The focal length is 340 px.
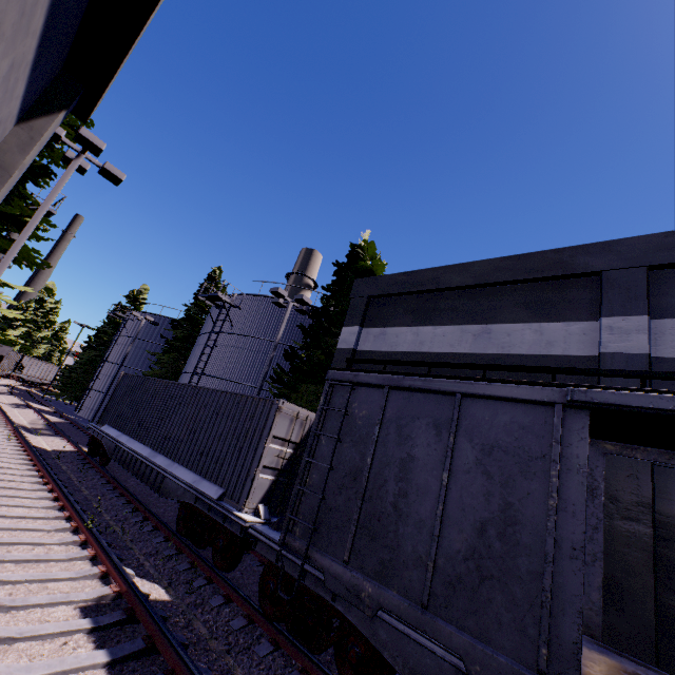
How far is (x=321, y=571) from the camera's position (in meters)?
5.51

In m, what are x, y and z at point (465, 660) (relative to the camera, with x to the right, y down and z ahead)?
(1.49, 3.76, 3.92)

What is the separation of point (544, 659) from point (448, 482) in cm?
194

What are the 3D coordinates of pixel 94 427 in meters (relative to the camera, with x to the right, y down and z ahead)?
(-10.96, 4.07, 15.22)

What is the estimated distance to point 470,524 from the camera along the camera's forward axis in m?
4.50

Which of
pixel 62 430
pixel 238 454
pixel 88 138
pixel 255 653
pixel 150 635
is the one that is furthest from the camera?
pixel 62 430

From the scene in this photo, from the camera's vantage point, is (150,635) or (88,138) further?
(88,138)

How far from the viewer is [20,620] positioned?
465cm

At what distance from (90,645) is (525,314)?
39.1ft

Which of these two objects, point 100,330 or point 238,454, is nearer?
point 238,454

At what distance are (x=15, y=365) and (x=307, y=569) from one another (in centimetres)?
6719

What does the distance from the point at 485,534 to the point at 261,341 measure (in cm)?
1896

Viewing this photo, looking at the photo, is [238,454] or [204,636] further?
[238,454]

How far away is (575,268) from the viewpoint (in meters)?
9.86

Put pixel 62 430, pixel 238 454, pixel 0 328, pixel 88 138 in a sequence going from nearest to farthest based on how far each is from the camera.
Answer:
pixel 238 454, pixel 88 138, pixel 62 430, pixel 0 328

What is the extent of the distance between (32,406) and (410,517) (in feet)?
111

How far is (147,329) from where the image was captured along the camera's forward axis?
36188 mm

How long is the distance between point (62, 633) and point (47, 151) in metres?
15.7

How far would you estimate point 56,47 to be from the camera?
659 cm

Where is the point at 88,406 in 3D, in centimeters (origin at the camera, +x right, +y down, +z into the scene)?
(-2541, 704, 3438)

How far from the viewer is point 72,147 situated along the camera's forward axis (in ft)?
34.6

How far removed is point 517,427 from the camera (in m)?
4.65

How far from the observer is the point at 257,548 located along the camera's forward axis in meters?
6.66
